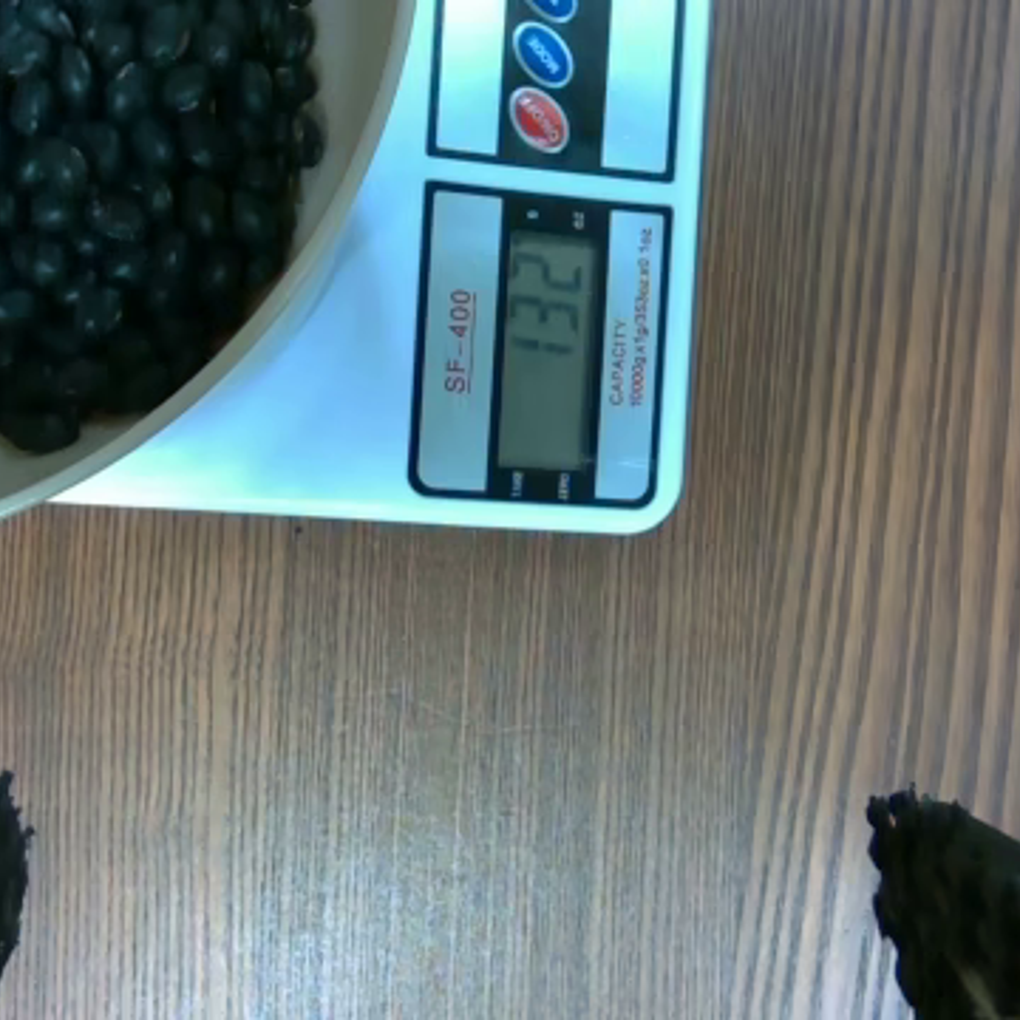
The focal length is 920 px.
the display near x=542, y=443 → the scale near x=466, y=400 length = 1.9 centimetres.
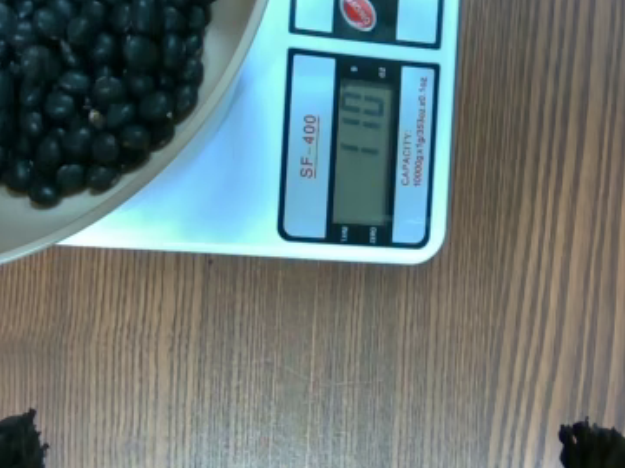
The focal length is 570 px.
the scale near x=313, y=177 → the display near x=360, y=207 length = 2.0 centimetres.
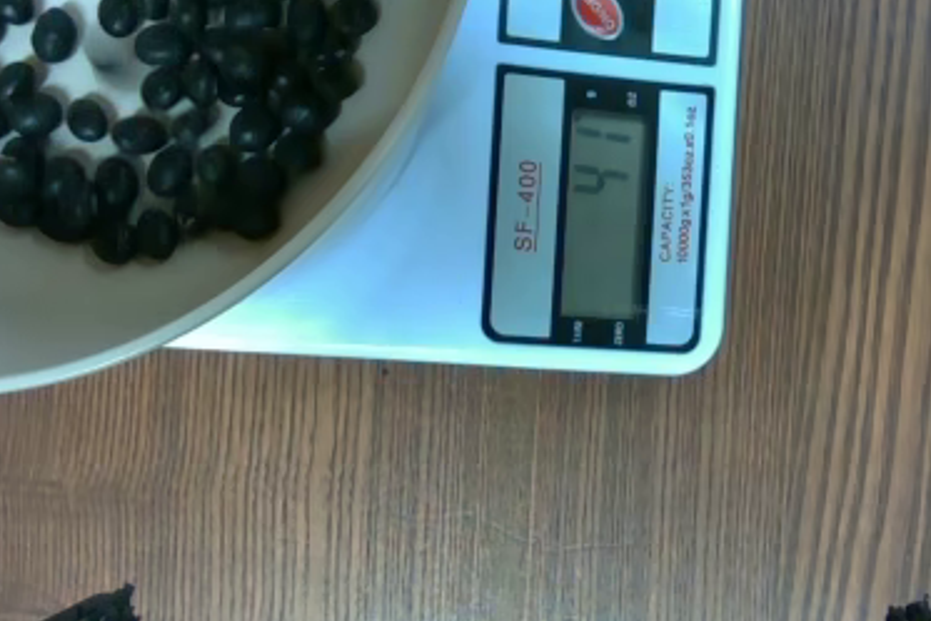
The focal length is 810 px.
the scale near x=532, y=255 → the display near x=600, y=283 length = 1.8 centimetres.
